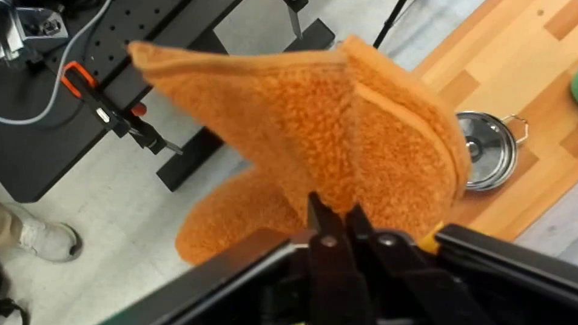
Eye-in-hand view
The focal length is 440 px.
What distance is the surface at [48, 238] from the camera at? 1064 mm
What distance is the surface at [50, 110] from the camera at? 493 mm
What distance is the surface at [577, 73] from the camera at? 562 mm
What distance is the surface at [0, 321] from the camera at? 1143 mm
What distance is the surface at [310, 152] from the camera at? 157 mm
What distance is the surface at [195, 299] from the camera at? 97 mm
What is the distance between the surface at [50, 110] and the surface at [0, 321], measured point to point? 955 mm
